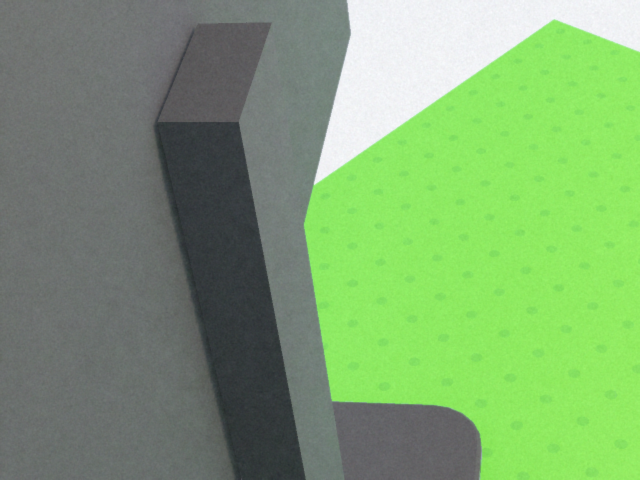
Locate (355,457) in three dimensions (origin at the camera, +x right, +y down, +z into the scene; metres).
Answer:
(0.017, 0.104, 0.644)

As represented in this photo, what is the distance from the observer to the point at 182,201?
420 mm

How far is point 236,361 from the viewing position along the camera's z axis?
0.46 m

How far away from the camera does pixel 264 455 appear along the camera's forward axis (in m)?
0.50

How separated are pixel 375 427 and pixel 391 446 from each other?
0.049 ft

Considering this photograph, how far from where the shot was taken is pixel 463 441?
0.64 metres

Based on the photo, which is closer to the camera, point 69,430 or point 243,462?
point 69,430

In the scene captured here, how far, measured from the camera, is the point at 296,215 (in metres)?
0.48

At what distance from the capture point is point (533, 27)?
101.47 inches

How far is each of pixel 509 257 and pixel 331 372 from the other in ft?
0.42

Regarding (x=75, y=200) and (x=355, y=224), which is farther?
(x=355, y=224)

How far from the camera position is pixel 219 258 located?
1.421ft

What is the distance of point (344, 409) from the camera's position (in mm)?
669

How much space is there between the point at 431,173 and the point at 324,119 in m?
0.17

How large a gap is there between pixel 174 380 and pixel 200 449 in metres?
0.04

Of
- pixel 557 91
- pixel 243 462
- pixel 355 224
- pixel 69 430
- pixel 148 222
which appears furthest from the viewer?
pixel 557 91

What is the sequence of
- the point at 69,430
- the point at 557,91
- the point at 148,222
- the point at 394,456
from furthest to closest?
1. the point at 557,91
2. the point at 394,456
3. the point at 148,222
4. the point at 69,430

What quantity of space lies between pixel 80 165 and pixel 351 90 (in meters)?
2.16

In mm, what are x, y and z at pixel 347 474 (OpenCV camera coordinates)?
(13, 111, 637)

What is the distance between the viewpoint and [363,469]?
63.8 cm

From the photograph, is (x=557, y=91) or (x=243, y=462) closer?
(x=243, y=462)

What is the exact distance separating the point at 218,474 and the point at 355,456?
0.573 feet

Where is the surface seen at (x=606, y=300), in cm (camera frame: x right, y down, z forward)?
(15.4, 3.2, 72.0)
